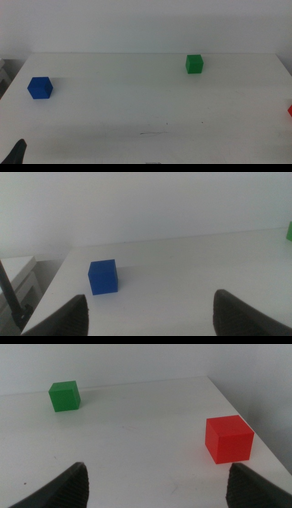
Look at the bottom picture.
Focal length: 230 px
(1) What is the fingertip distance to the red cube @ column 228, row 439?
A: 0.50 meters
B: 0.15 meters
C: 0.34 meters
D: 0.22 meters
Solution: D
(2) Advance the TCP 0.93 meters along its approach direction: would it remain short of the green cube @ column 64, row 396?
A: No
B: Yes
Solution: A
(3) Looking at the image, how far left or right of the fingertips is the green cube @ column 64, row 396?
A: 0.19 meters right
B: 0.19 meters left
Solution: B
